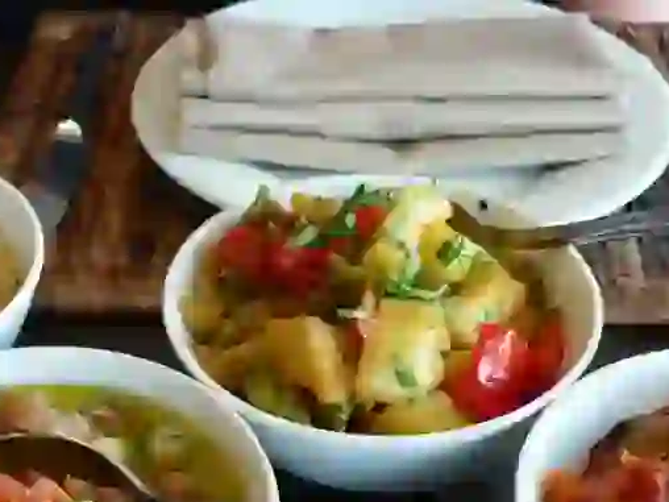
<question>depth of the white cloth napkin on table at pixel x=399, y=94
A rough figure will do.</question>
<answer>32 inches</answer>
<question>depth of the point at x=591, y=57
A rough figure will do.</question>
<answer>33 inches</answer>
<question>depth of the point at x=353, y=81
A rough figure will do.</question>
<answer>33 inches</answer>
<question>depth of the point at x=5, y=146
A rough figure will do.</question>
<answer>33 inches</answer>
